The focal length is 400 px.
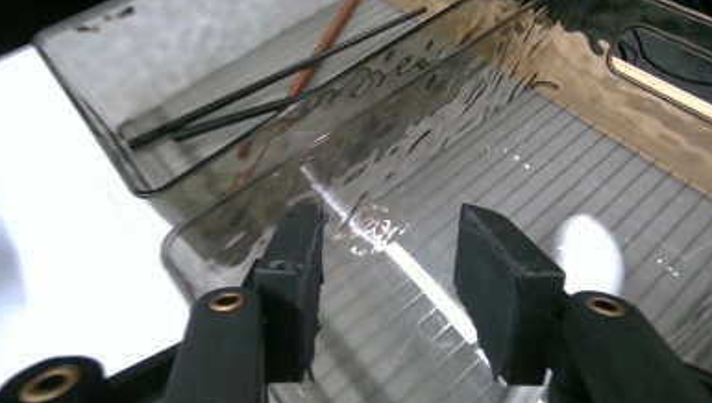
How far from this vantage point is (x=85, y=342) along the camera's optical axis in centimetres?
20.8

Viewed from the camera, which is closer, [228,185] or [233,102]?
[228,185]

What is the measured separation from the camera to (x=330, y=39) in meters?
0.318

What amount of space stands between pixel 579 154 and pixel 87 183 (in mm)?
319

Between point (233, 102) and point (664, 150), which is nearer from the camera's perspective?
point (664, 150)

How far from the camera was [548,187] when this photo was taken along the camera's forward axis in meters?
0.235

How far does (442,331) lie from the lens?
196mm

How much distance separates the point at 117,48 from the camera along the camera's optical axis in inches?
10.18

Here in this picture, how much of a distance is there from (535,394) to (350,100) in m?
0.160

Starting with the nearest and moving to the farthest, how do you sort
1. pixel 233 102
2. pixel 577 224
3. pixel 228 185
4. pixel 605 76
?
1. pixel 228 185
2. pixel 577 224
3. pixel 605 76
4. pixel 233 102

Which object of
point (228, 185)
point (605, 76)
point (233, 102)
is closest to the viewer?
point (228, 185)

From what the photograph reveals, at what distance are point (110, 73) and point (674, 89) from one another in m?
0.341

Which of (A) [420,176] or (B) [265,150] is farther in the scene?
(A) [420,176]

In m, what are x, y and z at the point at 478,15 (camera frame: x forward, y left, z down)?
(0.230, -0.070, -0.106)

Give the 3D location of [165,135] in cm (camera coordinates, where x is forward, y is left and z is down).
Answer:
(28.3, 13.5, -4.7)

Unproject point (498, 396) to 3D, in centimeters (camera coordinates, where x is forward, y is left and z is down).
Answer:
(17.9, -6.4, 8.7)

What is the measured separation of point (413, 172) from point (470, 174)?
0.113ft

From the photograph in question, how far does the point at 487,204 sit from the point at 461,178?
2.3 centimetres

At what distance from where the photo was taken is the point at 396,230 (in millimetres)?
229

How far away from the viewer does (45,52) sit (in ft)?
0.729

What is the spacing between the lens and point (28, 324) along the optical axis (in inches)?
8.53

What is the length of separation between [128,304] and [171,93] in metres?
0.163

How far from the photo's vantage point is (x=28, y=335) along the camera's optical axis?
21.3 centimetres
